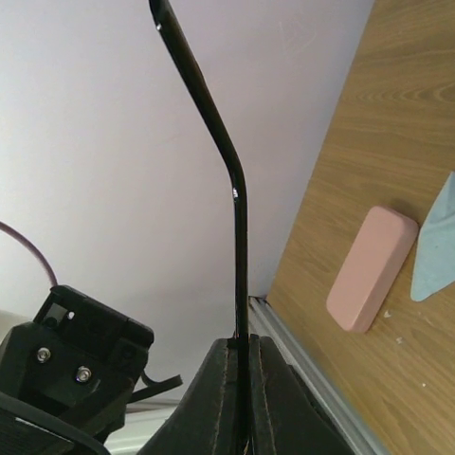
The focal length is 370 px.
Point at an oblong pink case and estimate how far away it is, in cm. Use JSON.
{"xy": [387, 234], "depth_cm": 45.2}
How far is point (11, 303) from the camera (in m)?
0.67
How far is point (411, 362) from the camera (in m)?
0.41
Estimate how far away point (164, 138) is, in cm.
64.9
